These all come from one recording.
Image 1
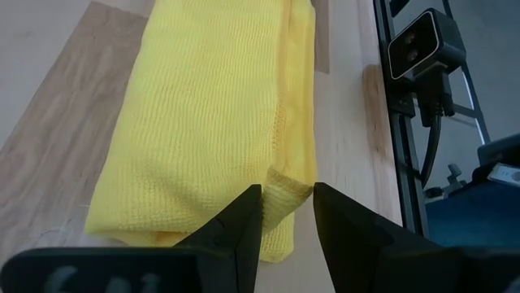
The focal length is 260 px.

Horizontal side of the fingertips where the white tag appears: right
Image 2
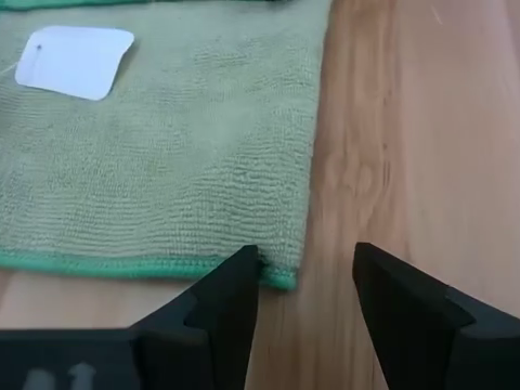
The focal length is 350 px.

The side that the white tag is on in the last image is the left.
